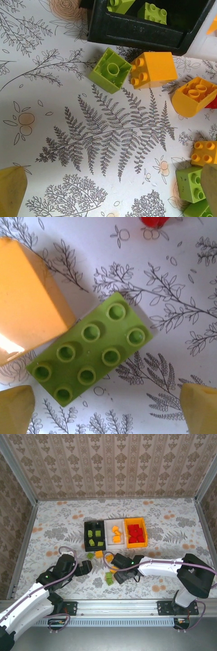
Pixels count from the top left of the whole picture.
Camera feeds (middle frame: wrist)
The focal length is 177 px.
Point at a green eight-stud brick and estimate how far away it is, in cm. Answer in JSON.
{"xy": [91, 355], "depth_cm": 9.4}
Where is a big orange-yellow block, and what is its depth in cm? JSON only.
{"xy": [14, 312], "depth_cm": 6.6}
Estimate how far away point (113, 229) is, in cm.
9.3
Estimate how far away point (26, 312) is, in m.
0.067
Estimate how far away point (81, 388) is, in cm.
9.6
